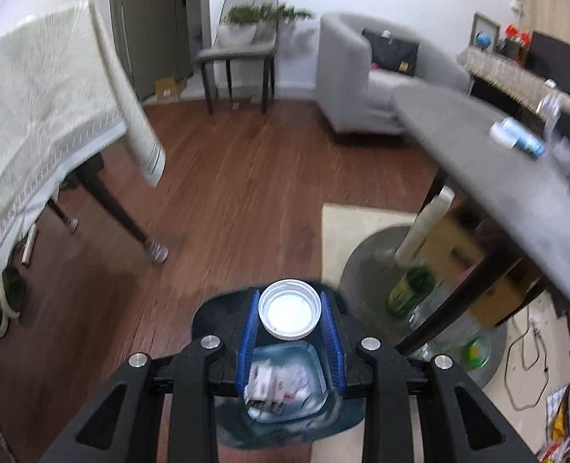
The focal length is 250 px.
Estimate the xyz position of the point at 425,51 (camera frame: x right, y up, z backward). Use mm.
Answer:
(762, 989, -917)

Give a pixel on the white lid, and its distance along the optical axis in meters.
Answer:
[290,315], 0.118 meters

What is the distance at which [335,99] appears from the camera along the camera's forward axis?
38.04 inches

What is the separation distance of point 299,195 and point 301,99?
104.7 cm

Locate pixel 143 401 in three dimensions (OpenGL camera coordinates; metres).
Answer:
(-0.040, -0.047, -0.049)

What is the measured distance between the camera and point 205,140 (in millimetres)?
1168

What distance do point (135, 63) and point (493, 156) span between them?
8.005 ft

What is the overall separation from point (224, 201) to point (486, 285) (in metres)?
0.824

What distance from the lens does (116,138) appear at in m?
0.344

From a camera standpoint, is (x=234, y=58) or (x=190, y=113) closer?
(x=234, y=58)

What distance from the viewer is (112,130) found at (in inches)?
12.89

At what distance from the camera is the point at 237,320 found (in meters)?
0.098

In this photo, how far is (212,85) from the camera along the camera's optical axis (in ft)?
5.095

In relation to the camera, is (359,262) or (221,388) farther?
(359,262)

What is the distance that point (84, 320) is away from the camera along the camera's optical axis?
0.542m

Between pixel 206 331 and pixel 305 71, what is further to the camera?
pixel 305 71

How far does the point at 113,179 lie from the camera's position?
3.239 feet

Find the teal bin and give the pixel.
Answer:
[287,405]

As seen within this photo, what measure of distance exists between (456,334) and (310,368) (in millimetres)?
336
